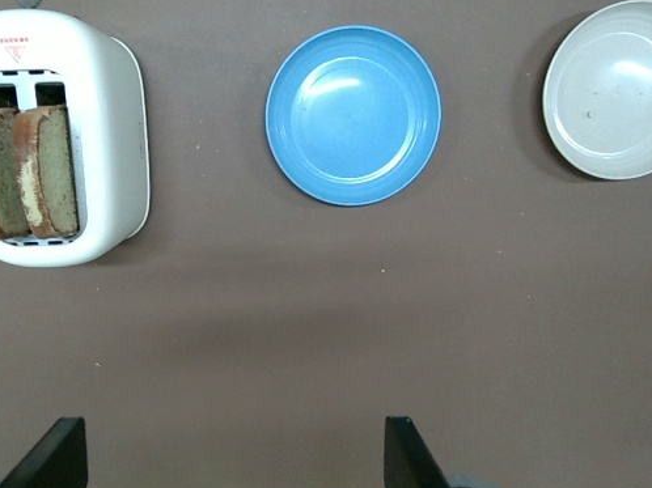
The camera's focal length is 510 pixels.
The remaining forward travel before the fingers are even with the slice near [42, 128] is two hundred thirty-one millimetres.
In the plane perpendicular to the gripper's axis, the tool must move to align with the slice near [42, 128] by one hundred sixty-two millimetres to the left and one hundred twenty-four millimetres up.
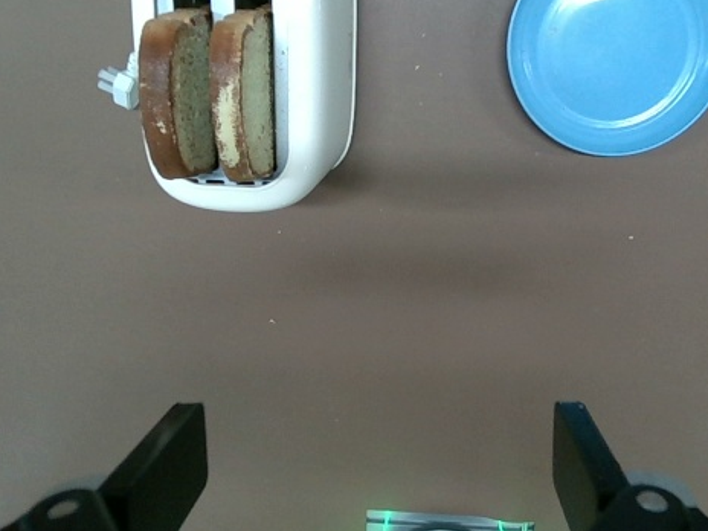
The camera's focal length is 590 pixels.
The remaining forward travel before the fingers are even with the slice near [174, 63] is one hundred eighty-seven millimetres.
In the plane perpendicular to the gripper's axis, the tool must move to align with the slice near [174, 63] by one hundred thirty-one millimetres to the left and one hundred twenty millimetres up.
